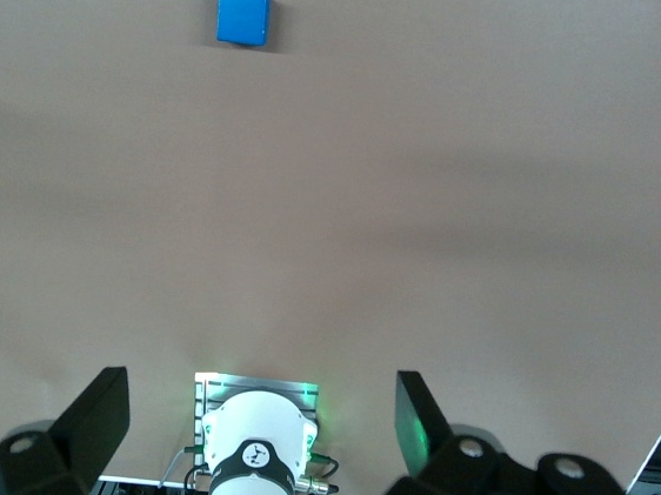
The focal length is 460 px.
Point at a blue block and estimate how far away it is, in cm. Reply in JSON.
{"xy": [242, 12], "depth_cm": 47.1}
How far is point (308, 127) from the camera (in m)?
0.562
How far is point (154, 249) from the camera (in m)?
0.633
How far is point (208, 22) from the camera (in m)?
0.517
